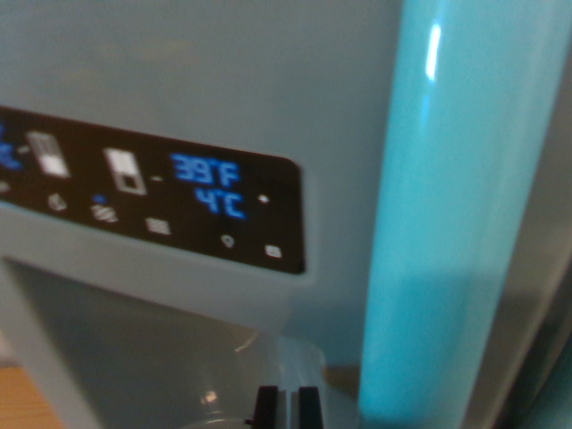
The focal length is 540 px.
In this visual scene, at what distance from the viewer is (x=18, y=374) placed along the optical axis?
0.562m

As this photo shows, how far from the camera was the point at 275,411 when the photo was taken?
128 millimetres

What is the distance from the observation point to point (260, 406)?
13.0 cm

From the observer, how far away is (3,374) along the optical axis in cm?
56.2

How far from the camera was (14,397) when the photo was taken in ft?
1.779
